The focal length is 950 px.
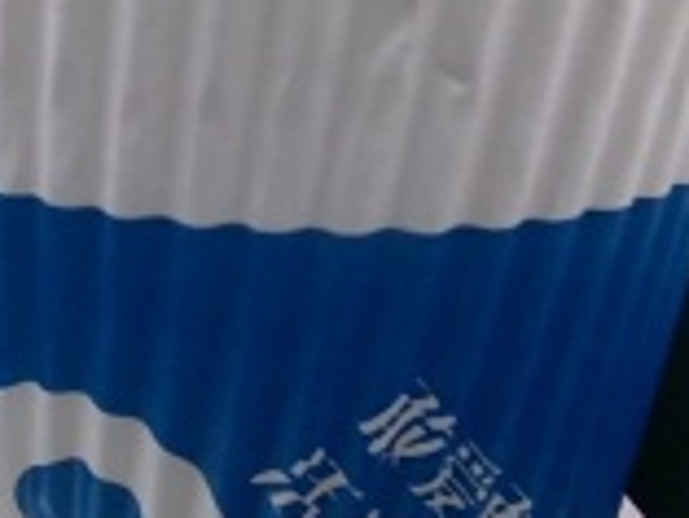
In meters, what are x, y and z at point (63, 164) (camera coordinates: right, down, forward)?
(-0.019, -0.006, 0.062)

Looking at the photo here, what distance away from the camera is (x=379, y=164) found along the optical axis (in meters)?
0.062

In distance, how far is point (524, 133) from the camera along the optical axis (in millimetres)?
63

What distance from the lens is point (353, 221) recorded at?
0.063 meters

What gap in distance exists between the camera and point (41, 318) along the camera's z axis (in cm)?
6.7

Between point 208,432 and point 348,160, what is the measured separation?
0.90 inches

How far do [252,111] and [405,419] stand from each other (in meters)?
0.026

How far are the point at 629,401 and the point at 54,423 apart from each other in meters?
0.046

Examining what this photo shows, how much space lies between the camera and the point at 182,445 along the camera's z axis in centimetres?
6.9

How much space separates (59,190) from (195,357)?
15mm

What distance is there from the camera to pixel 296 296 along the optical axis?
6.5 cm

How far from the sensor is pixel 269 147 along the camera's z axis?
0.197 ft

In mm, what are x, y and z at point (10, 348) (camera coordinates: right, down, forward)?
(-25, 7, 70)

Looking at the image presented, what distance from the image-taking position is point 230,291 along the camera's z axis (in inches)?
2.53

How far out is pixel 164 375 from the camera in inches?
2.64

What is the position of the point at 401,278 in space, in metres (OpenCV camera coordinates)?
(0.003, 0.001, 0.066)
